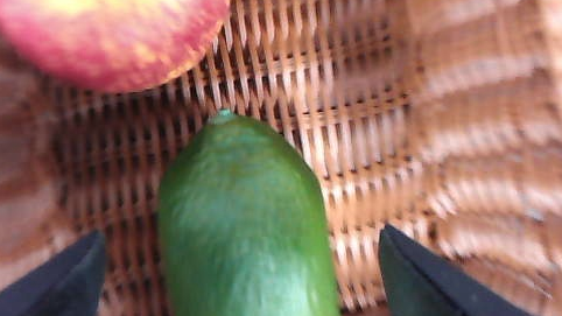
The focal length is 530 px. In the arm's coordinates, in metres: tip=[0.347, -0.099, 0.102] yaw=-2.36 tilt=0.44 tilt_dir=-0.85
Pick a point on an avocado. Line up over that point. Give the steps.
Avocado: pixel (241, 219)
Where the gripper would land: (246, 234)
Error right in the image ~ -0.001 m
Error up in the image ~ 0.004 m
Image right, in the arm's axes = (cos(yaw), sin(yaw)) = (cos(-2.36), sin(-2.36)) = (-0.710, -0.704)
Image up, in the arm's axes = (-sin(yaw), cos(yaw)) = (0.704, -0.710)
Move = error right * image right + error up * image up = -0.001 * (-0.710, -0.704) + 0.004 * (0.704, -0.710) = (0.004, -0.002) m
Target = tip + move = (0.347, -0.099) + (0.004, -0.002) = (0.351, -0.101) m
Distance to move = sqrt(0.004**2 + (-0.002)**2) = 0.004 m
Lined up before moving (within 0.02 m)? 0.004 < 0.02, so yes
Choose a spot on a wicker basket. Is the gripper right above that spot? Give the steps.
Wicker basket: pixel (407, 36)
Where the gripper would land: (246, 234)
Error right in the image ~ 0.061 m
Error up in the image ~ 0.065 m
Image right, in the arm's axes = (cos(yaw), sin(yaw)) = (cos(-2.36), sin(-2.36)) = (-0.710, -0.704)
Image up, in the arm's axes = (-sin(yaw), cos(yaw)) = (0.704, -0.710)
Move = error right * image right + error up * image up = 0.061 * (-0.710, -0.704) + 0.065 * (0.704, -0.710) = (0.002, -0.089) m
Target = tip + move = (0.347, -0.099) + (0.002, -0.089) = (0.349, -0.188) m
Distance to move = sqrt(0.002**2 + (-0.089)**2) = 0.089 m
Lined up (within 0.02 m)? 0.089 >= 0.02, so no
